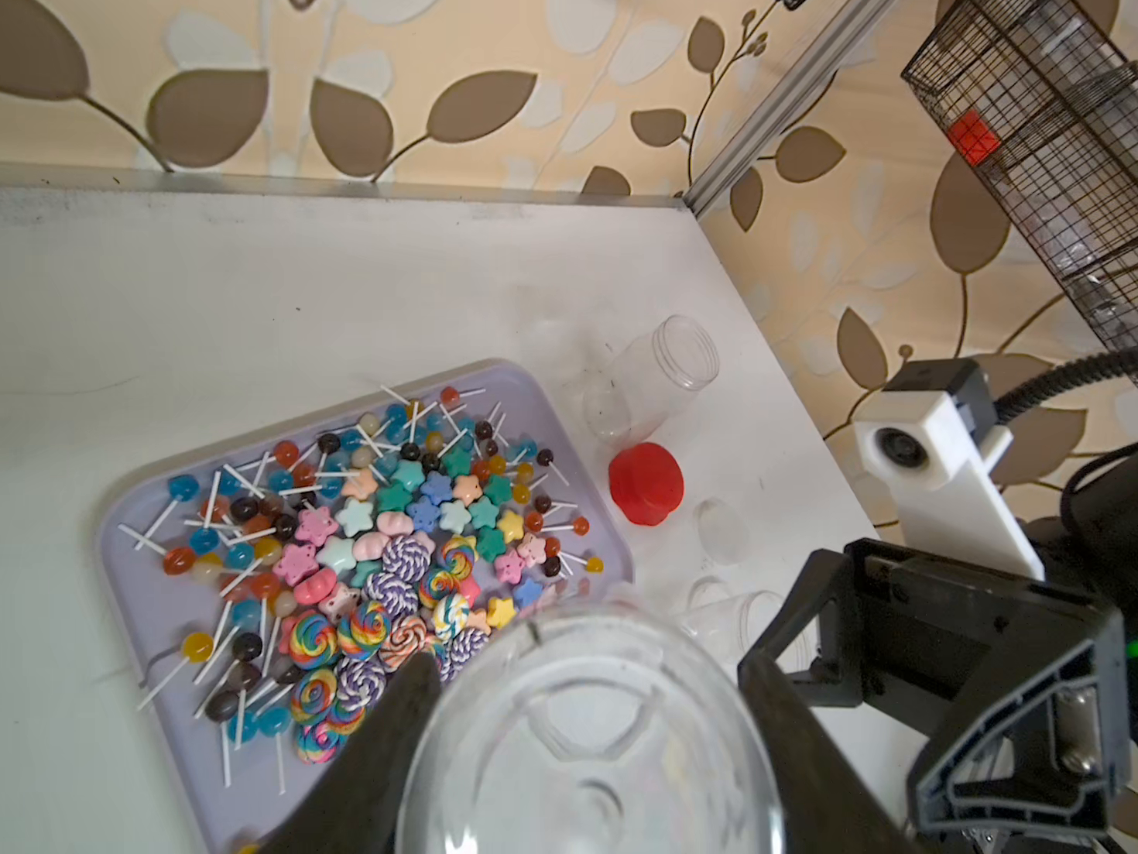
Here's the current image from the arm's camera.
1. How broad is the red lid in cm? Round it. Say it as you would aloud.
Seven centimetres.
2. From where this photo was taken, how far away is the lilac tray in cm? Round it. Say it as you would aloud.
Twenty-eight centimetres.
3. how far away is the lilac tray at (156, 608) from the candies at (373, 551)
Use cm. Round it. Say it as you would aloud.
Eleven centimetres.
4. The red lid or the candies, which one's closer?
The candies.
